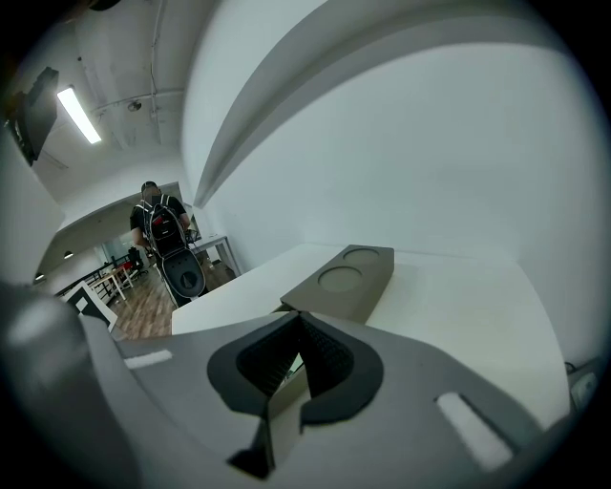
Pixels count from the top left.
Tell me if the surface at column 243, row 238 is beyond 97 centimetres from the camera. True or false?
true

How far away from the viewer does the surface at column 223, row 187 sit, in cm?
approx. 131.5 centimetres

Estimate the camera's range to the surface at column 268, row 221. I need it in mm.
approx. 903 millimetres

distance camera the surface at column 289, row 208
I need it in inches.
approx. 28.0 inches

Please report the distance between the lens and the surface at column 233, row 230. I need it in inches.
approx. 60.7 inches

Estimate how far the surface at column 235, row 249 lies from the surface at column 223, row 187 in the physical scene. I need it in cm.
approx. 80.6 centimetres

